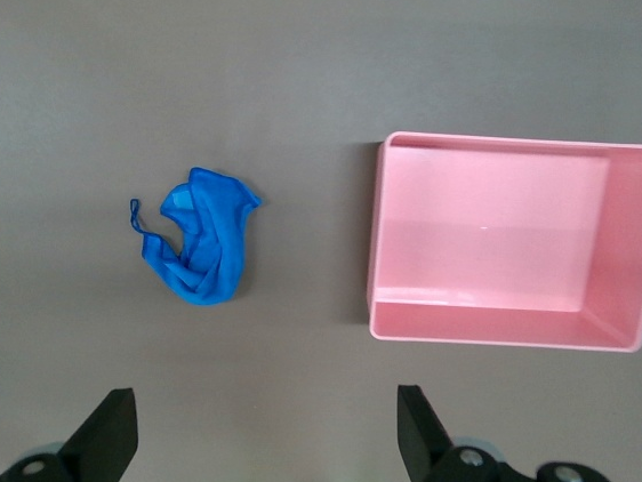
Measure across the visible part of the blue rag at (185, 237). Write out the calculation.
Actual span ≈ 16.6 cm
Edge pixels: (173, 289), (203, 169)
Span in the image = √((203 - 173)² + (289 - 169)²) = 124 px
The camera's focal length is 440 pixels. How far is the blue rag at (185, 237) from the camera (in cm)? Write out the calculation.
Distance = focal length · actual span / span in the image = 440 · 16.6 / 124 = 58.9 cm
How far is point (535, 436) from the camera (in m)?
0.655
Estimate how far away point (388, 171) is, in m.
0.582
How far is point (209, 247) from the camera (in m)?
0.587
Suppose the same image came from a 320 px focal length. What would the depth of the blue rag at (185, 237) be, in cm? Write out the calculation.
Distance = focal length · actual span / span in the image = 320 · 16.6 / 124 = 42.8 cm
